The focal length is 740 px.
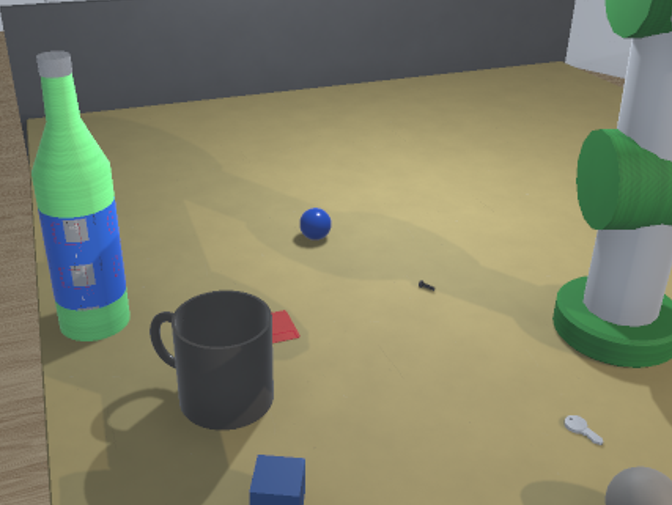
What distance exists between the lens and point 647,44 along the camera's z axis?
2.183 feet

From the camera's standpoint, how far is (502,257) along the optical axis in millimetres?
968

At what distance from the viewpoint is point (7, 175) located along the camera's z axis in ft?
8.880

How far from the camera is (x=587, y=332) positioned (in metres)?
0.780

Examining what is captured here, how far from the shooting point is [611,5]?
0.690m

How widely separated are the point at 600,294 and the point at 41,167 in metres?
0.577

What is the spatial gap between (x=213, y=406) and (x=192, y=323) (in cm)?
8.6

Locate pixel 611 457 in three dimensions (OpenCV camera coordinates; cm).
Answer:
(24.2, 18.0, 67.5)

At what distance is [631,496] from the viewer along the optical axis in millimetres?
575

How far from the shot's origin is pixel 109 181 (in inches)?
29.08

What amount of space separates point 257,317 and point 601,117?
0.971m

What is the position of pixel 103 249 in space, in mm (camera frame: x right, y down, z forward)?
(-238, -3, 754)

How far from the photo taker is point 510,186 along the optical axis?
3.781 ft

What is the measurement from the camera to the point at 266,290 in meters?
0.890

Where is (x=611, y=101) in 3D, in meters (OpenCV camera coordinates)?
(0.554, -0.305, 1.507)
